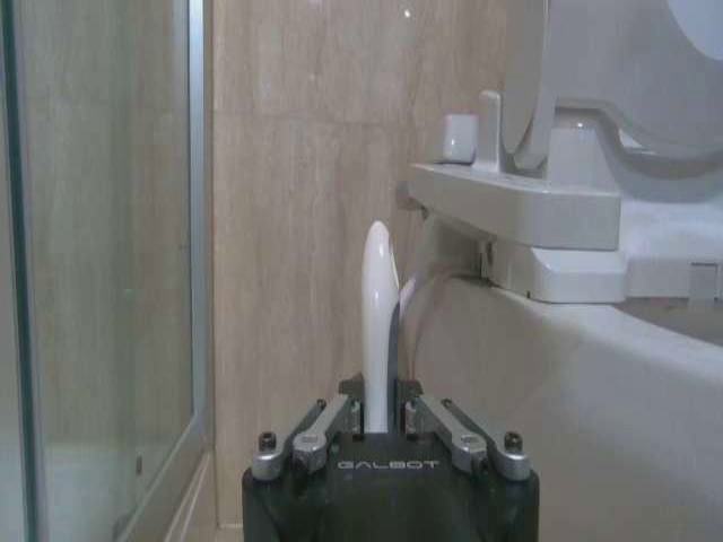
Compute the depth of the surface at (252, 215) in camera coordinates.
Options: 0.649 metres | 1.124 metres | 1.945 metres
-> 0.649 metres
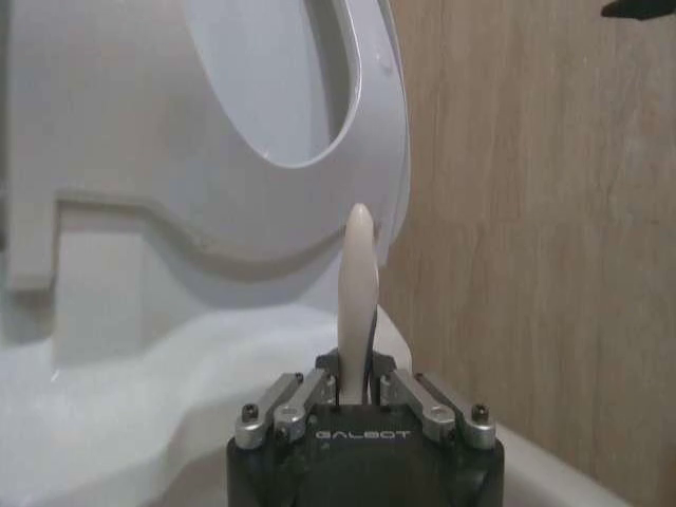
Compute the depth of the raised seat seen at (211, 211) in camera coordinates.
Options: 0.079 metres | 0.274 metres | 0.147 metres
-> 0.274 metres
